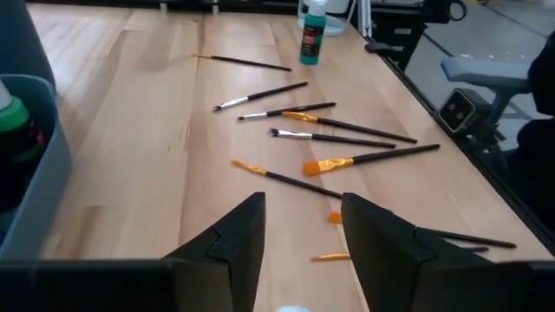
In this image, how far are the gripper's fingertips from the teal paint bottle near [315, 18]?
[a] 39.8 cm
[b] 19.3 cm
a

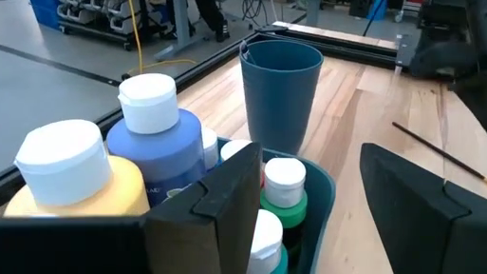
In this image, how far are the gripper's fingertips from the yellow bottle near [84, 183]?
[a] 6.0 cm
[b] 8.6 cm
b

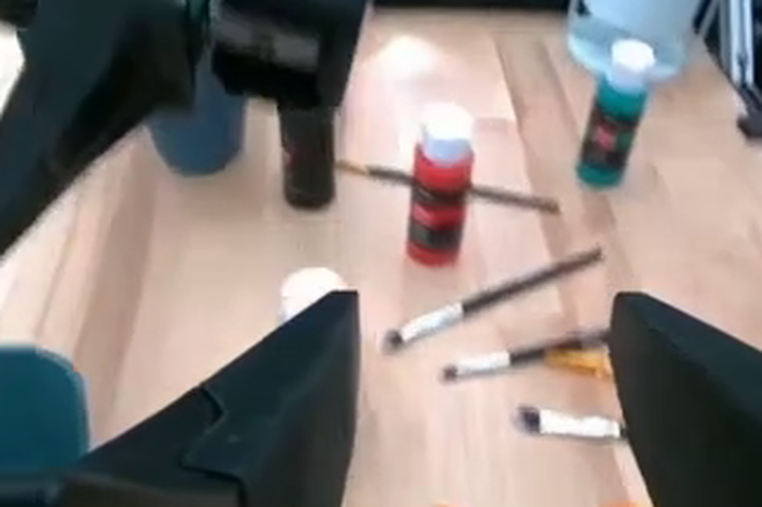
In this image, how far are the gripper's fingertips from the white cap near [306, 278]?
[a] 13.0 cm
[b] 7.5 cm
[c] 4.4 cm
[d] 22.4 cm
d

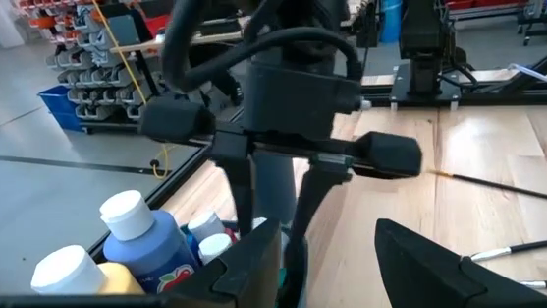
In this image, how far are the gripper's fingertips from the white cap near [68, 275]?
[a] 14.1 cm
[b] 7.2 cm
a

